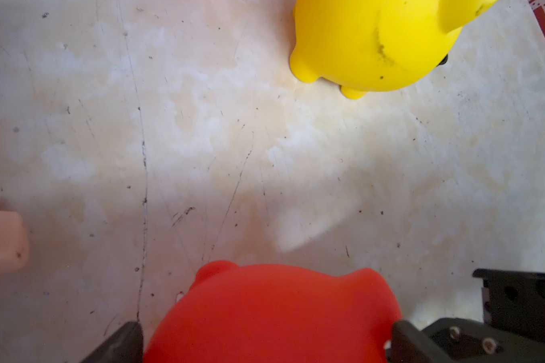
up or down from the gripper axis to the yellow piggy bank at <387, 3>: up
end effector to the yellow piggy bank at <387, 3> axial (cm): 11.6
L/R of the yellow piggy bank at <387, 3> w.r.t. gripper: right
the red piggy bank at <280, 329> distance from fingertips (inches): 0.6
